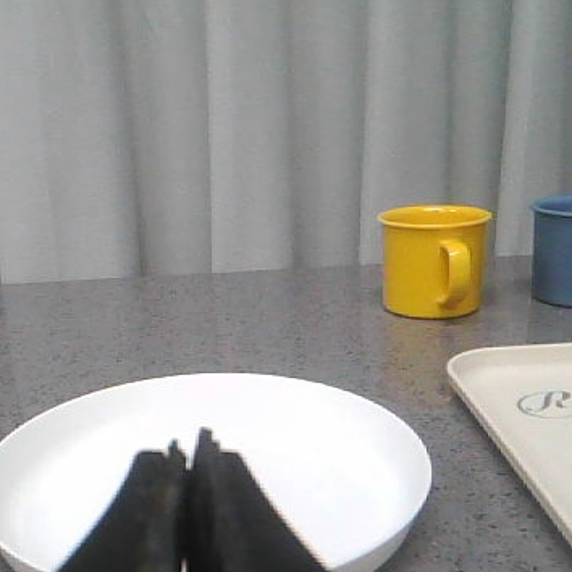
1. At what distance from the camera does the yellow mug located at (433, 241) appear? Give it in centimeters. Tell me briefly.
The camera is separated from the yellow mug located at (433, 241) by 52.8 cm.
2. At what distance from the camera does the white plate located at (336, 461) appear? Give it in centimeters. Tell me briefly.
The camera is separated from the white plate located at (336, 461) by 35.8 cm.
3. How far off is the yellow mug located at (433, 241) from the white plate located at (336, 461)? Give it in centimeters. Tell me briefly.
The white plate located at (336, 461) and the yellow mug located at (433, 241) are 22.8 cm apart.
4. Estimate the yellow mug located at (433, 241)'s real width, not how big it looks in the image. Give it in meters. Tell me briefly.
The yellow mug located at (433, 241) is approximately 0.065 m in width.
